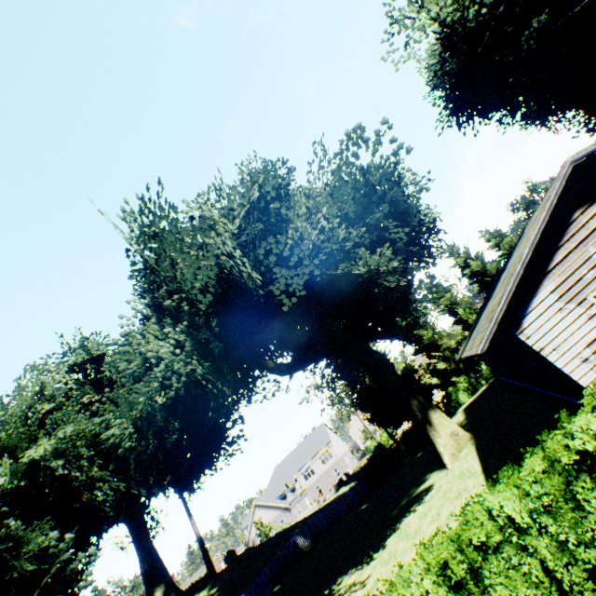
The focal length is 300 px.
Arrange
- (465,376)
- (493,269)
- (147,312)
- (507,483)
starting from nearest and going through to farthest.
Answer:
1. (507,483)
2. (147,312)
3. (465,376)
4. (493,269)

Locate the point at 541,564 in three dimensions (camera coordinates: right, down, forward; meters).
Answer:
(4.18, 4.58, 5.12)

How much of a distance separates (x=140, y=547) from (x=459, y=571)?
120ft

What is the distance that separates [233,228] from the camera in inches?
529

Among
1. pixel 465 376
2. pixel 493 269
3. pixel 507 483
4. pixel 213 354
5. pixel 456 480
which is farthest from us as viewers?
pixel 493 269

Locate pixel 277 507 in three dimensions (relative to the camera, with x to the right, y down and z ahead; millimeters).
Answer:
(-3742, 37503, 53219)

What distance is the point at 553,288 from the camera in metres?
9.39

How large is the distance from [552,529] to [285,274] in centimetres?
949

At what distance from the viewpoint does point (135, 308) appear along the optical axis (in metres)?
18.2

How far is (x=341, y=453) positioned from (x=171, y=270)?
62970 millimetres

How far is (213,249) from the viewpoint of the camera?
33.9 ft

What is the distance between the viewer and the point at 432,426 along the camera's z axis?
18.2m

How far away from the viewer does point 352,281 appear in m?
14.8

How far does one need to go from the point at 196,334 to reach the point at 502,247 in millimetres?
36378

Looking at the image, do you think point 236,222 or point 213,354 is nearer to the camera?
point 236,222

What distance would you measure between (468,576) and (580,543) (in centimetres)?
219

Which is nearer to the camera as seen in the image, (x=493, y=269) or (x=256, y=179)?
(x=256, y=179)

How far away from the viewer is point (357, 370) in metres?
25.8

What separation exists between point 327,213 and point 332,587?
1877 cm

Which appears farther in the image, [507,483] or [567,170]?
[567,170]

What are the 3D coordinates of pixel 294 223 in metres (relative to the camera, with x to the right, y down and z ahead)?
(-0.18, -4.11, 16.55)

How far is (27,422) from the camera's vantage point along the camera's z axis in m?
23.7

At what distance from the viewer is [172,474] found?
29.0 m
